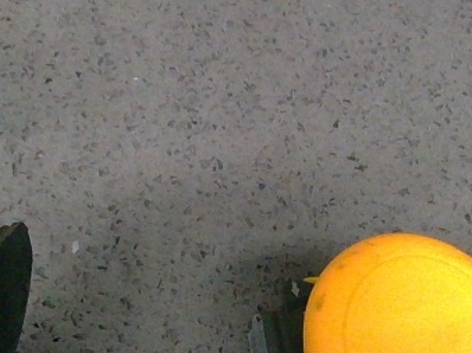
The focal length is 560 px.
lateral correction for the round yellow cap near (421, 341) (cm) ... 2.4 to the right
